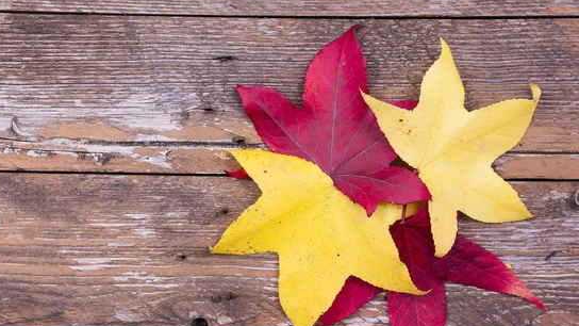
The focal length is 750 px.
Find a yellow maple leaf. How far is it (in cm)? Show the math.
Position in the image: (458, 148)
Edge pixels: (428, 69), (485, 221)
Apparent size = √((485 − 428)² + (221 − 69)²) = 162 px
Physical size ≈ 9.5 cm
Depth = focal length × physical size ÷ apparent size = 750 × 9.5 ÷ 162 = 44.0 cm
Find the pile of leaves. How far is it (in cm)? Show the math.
Position in the image: (378, 196)
Edge pixels: (266, 87), (544, 308)
Apparent size = √((544 − 266)² + (308 − 87)²) = 355 px
Physical size ≈ 20.9 cm
Depth = focal length × physical size ÷ apparent size = 750 × 20.9 ÷ 355 = 44.2 cm
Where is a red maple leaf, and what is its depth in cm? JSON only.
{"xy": [432, 305], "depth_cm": 45.7}
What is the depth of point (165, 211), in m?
0.481
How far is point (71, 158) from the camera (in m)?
0.482
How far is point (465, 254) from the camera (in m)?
0.459
